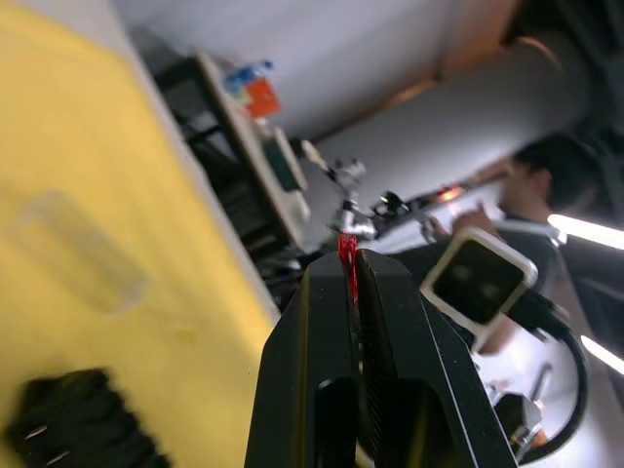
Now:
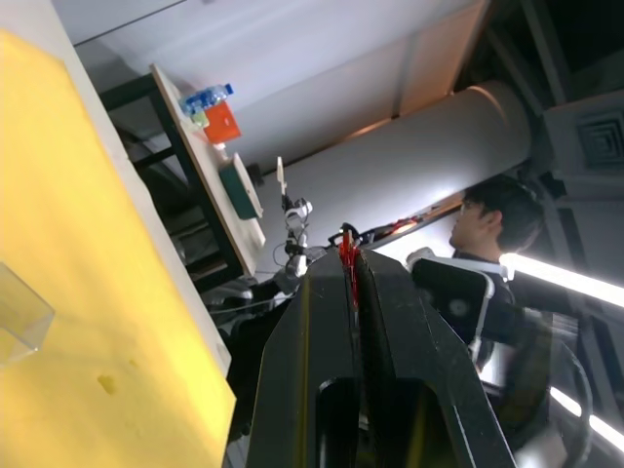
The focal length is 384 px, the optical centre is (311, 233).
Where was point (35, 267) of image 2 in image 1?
[126, 240]
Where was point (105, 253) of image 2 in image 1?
[175, 228]
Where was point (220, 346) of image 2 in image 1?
[274, 309]
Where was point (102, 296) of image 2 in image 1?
[177, 264]
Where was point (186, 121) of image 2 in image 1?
[230, 100]
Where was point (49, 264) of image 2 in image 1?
[135, 238]
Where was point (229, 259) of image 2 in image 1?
[276, 232]
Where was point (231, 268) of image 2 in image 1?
[278, 240]
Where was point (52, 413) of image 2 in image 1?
[152, 356]
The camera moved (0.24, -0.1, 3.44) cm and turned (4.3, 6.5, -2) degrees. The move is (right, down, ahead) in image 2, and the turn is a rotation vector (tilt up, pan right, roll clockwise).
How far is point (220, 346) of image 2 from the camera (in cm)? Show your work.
Same point in image 1: (274, 309)
Lens distortion: small
Corrected for the turn = (274, 309) rotated by (-4.3, -6.5, 2) degrees = (225, 339)
Parallax in y = 339 - 346 = -7 px, too small to triangulate
Depth ≈ 64.5 cm
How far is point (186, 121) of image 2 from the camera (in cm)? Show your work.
Same point in image 1: (230, 100)
Lens distortion: small
Corrected for the turn = (230, 100) rotated by (-4.3, -6.5, 2) degrees = (190, 125)
Parallax in x = 190 - 186 = 4 px, too small to triangulate
Depth ≈ 128.5 cm
